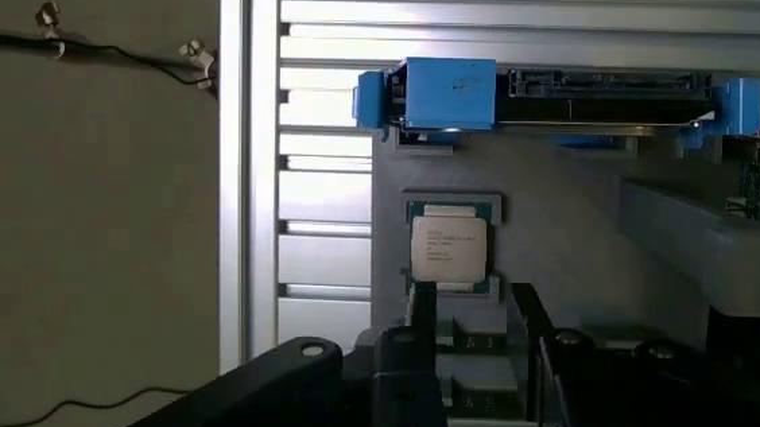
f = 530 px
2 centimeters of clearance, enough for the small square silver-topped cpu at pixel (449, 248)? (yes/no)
no
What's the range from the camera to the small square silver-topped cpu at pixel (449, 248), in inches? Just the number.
11.5
